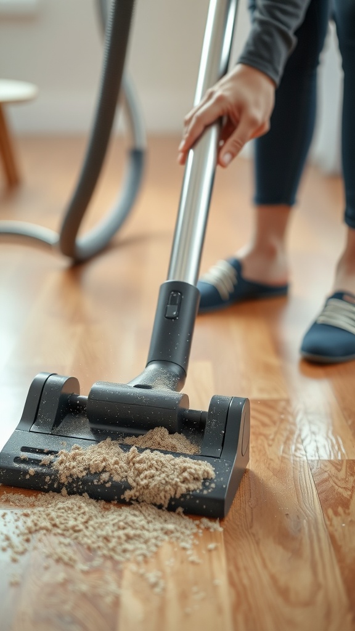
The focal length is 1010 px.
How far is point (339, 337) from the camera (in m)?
1.934
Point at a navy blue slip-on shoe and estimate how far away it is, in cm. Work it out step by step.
Location: (232, 287)
Opposite edges: (197, 286), (288, 286)
Apparent size = 288 − 197 = 91 px
Physical size ≈ 20.0 cm
Depth = focal length × physical size ÷ apparent size = 1010 × 20.0 ÷ 91 = 222.0 cm
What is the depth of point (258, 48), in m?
1.760
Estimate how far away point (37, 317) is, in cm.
215.5
